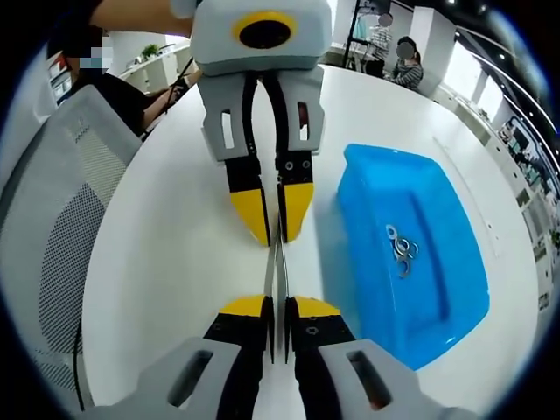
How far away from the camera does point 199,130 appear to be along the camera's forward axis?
0.747 ft

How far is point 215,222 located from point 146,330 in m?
0.114

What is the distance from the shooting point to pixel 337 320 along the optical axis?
0.242 feet

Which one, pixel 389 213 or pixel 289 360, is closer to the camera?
pixel 289 360

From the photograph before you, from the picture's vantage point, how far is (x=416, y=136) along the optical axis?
267mm

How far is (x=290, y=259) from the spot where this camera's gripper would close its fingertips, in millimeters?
30

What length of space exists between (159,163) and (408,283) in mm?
299

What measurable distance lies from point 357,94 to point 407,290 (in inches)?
16.46

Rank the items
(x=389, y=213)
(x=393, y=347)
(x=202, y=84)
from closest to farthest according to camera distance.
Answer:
1. (x=393, y=347)
2. (x=202, y=84)
3. (x=389, y=213)

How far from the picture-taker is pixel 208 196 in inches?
6.55

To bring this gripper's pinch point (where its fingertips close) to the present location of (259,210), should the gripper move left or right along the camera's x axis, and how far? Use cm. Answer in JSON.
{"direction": "left", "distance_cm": 1.8}

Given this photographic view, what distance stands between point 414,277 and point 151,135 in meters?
0.393

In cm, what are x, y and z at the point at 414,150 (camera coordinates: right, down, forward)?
(22.4, -10.7, 23.8)

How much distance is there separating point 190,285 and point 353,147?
0.167 m

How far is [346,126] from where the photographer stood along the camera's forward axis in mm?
249

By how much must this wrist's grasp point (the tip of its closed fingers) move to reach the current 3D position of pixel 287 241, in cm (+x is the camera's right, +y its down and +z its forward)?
(0.1, -4.1, 1.2)

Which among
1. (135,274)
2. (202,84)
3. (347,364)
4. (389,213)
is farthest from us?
(389,213)

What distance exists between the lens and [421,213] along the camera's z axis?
6.45 inches

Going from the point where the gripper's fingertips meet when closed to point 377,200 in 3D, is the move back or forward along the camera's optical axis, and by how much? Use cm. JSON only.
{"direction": "forward", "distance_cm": 4.5}

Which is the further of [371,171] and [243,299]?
[371,171]

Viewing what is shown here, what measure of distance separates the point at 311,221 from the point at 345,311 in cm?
8.0

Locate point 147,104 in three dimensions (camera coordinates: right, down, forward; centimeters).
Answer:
(-56.5, -46.3, 52.7)

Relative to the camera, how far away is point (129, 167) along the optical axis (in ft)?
0.618

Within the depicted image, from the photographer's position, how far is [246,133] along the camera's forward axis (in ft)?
0.356

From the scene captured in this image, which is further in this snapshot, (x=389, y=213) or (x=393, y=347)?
(x=389, y=213)

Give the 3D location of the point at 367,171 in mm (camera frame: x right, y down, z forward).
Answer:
(80, -39, 154)

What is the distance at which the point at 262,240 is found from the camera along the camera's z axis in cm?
13.3
